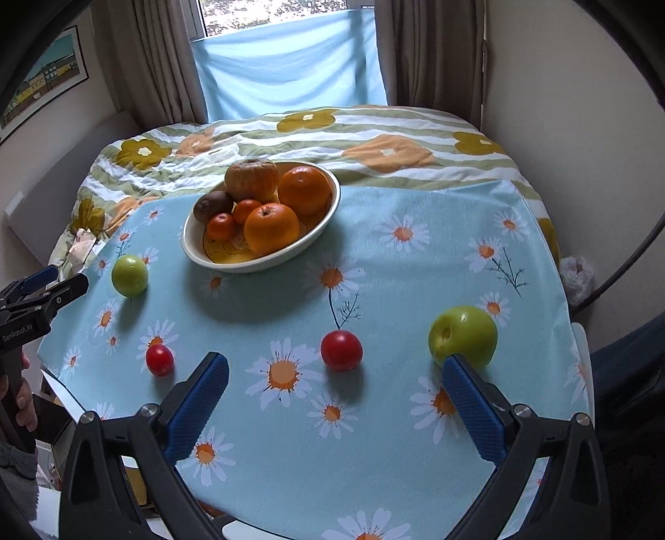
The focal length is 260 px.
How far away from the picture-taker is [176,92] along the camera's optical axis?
1001mm

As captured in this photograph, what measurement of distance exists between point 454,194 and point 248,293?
11.71 inches

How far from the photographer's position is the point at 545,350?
0.574 feet

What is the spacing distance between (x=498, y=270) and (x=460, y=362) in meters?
0.191

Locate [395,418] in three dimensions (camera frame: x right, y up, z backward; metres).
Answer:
(0.047, -0.102, -0.170)

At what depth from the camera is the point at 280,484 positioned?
0.145 metres

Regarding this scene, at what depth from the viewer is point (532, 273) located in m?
0.225

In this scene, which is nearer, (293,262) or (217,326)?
(217,326)

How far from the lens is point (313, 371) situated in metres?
0.199

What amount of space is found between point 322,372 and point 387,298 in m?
0.089

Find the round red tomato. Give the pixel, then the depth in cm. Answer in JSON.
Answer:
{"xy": [341, 350], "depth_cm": 18.2}

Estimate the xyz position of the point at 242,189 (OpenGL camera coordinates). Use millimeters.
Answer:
(-110, 114, -279)

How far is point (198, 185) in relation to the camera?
0.777 metres

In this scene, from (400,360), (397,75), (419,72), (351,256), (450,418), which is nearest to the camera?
(450,418)

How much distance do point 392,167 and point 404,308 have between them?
22.80 inches

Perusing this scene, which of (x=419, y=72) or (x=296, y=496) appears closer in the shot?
(x=296, y=496)

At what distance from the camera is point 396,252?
261 mm

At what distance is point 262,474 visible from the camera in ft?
0.493
